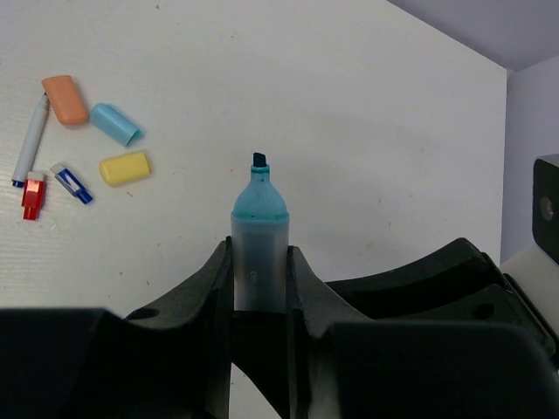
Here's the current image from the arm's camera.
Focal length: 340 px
Operator: Which one is closer to the lens, the spot at (368, 84) or the spot at (110, 74), in this image?
Robot: the spot at (110, 74)
Operator: Which one is closer to the lens, the spot at (164, 102) or the spot at (454, 114), in this image?
Robot: the spot at (164, 102)
Operator: Which one is closer to the lens, the spot at (54, 247) or the spot at (327, 141), in this image?
Robot: the spot at (54, 247)
Operator: What's the camera depth reading for the spot at (428, 65)?
Robot: 530 mm
Operator: How far would I have to move to get from the spot at (327, 141) to the spot at (164, 102) in a straight line?
Robot: 202 mm
Operator: I want to know how far the spot at (110, 74) is from the spot at (368, 84).
Robot: 324 mm
Operator: Any idea how far the spot at (54, 247) is from the spot at (454, 114)?
Robot: 581 mm
